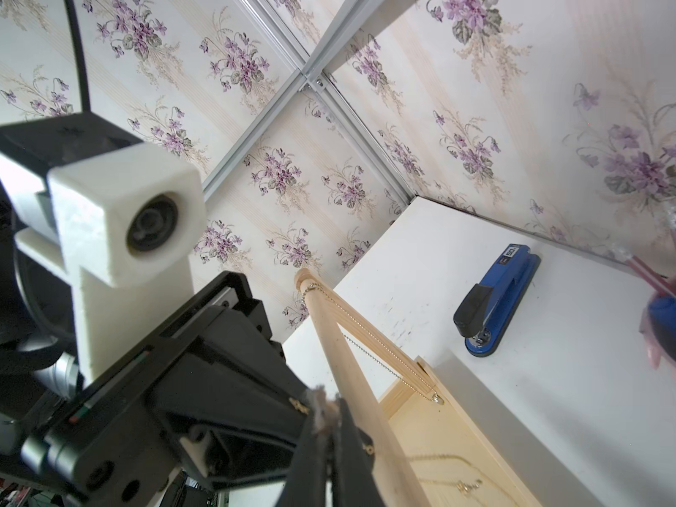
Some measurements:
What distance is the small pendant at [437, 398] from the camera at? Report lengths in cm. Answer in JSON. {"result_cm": 38.5}
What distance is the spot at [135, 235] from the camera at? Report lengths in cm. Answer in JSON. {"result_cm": 7.8}
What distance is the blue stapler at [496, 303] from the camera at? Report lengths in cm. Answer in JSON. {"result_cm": 38.0}
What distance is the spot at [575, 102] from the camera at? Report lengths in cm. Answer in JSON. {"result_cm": 26.9}
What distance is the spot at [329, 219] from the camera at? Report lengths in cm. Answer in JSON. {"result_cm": 78.9}
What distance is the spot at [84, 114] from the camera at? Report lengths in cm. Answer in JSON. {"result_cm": 8.6}
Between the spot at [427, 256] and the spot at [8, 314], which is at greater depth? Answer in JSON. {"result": "spot at [427, 256]"}
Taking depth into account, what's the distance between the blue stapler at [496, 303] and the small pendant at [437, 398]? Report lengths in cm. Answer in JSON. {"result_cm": 14.0}
